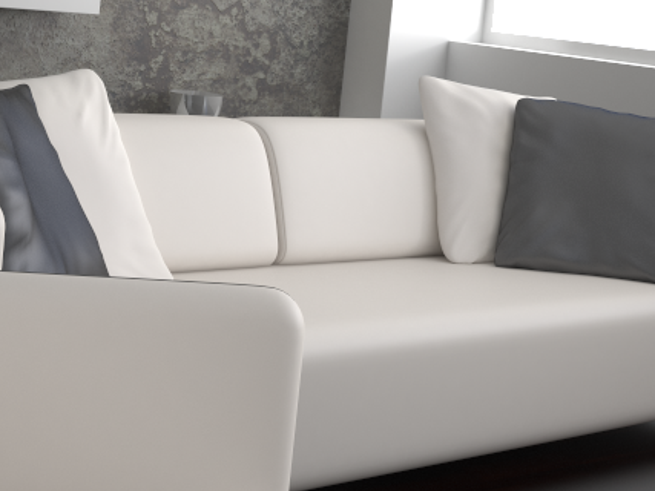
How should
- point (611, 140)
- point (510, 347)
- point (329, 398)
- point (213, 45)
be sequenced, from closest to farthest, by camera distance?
point (329, 398), point (510, 347), point (611, 140), point (213, 45)

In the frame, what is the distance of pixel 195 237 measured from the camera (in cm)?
313

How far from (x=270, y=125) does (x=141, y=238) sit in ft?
1.98

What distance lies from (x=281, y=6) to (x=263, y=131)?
255 centimetres

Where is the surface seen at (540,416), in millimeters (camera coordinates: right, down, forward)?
(476, 378, 3169)

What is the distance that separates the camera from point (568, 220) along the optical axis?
3.61m

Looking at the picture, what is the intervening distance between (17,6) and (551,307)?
8.02 feet

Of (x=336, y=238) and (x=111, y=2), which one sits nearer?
(x=336, y=238)

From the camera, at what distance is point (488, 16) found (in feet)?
20.2

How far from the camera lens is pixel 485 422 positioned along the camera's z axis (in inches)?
120

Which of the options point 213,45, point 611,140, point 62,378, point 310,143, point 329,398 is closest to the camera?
point 62,378

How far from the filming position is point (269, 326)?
173cm

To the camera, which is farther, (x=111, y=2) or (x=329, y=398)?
(x=111, y=2)

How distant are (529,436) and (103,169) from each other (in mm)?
1134

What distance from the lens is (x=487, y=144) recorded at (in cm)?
369

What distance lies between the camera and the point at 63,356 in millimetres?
1670

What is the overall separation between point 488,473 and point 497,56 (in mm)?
3005

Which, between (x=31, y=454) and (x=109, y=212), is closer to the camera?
(x=31, y=454)

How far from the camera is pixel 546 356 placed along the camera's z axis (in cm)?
314

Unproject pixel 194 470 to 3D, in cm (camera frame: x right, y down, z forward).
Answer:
(-17, 28, 174)

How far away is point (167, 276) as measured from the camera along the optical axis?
296 centimetres

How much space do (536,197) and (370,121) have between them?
48 cm

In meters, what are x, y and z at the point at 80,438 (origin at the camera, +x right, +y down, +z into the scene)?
(-0.31, 0.24, 1.70)
